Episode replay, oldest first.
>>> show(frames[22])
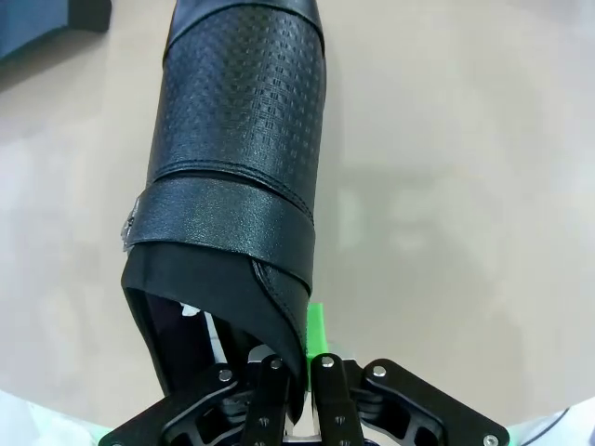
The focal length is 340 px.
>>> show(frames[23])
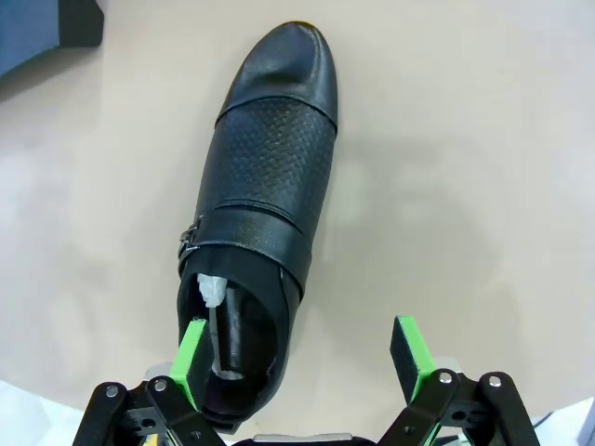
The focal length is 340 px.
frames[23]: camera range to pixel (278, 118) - 198 millimeters
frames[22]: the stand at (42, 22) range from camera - 181 millimeters
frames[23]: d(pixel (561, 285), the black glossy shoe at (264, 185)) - 272 millimeters
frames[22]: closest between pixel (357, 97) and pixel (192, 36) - pixel (192, 36)
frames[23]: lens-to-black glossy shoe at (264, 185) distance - 185 millimeters
